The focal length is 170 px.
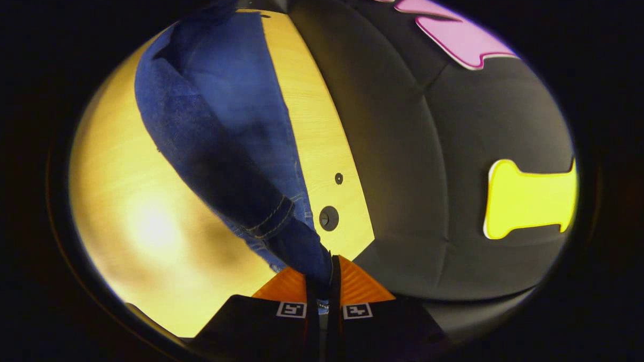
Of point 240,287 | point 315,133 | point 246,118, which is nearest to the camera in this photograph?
point 240,287

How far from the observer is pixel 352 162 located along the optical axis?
406 mm

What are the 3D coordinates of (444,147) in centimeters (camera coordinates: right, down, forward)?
(20.5, -6.6, 22.8)

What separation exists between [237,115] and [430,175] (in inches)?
13.83

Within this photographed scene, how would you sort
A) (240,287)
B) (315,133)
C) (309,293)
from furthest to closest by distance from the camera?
(315,133) → (240,287) → (309,293)

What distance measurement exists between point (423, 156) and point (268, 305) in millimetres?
318

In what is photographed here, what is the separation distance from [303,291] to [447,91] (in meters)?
0.331

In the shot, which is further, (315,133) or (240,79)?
(315,133)

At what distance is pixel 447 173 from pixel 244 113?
0.361 metres

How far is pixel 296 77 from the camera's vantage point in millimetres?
325

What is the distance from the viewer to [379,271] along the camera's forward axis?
0.439 metres

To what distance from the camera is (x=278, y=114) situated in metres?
0.282

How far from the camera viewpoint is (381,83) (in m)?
0.264

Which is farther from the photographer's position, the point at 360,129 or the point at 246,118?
the point at 360,129

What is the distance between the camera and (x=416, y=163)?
0.282 m

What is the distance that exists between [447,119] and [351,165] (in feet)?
0.818

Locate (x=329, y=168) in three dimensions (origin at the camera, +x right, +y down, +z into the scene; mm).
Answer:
(16, -30, 356)

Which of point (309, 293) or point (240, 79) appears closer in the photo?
point (309, 293)

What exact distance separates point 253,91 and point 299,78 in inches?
5.42

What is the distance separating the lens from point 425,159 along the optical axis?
264 mm

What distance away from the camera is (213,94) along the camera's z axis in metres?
0.204

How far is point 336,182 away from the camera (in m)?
0.364

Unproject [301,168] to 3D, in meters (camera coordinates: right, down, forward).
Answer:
(-0.036, -0.025, 0.304)
